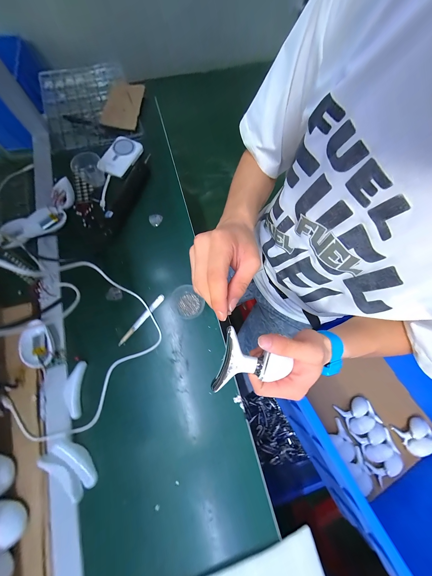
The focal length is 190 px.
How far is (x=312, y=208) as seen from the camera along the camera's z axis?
25.0 cm

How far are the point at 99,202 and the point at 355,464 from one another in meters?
1.106

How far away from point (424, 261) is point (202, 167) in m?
1.397

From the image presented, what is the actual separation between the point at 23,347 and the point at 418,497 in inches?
44.73

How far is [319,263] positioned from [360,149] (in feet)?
0.440

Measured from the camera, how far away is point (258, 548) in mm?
301

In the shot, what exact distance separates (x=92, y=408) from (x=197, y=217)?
1.258 meters

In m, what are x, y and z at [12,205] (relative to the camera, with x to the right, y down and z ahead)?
(-0.503, -0.204, 0.474)

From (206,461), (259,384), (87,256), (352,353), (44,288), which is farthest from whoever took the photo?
(87,256)

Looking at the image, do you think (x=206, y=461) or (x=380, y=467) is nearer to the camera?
(x=206, y=461)

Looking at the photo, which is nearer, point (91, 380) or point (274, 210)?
point (274, 210)

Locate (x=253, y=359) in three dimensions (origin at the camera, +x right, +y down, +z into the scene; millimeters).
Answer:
(43, 83, 223)

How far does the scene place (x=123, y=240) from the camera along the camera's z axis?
496 millimetres

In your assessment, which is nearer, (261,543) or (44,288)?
(261,543)

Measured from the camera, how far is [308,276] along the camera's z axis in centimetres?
30.6

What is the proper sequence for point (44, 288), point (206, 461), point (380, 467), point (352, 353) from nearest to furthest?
point (352, 353), point (206, 461), point (44, 288), point (380, 467)

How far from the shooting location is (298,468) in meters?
0.746

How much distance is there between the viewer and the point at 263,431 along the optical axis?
2.595ft

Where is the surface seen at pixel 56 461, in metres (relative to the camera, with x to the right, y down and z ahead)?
(-0.259, 0.282, 0.312)

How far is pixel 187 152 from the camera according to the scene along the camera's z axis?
1.616 metres

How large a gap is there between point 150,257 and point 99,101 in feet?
1.570

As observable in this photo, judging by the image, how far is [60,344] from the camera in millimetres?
366

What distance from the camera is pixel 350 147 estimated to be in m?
0.189
